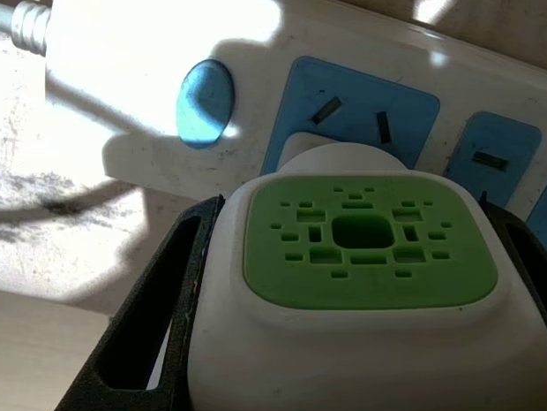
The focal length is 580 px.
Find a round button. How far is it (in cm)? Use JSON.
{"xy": [204, 91], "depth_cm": 13.2}
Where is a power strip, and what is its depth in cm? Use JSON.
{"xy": [158, 19], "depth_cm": 12.5}
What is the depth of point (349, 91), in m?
0.127
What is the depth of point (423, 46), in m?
0.125
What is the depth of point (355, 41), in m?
0.123
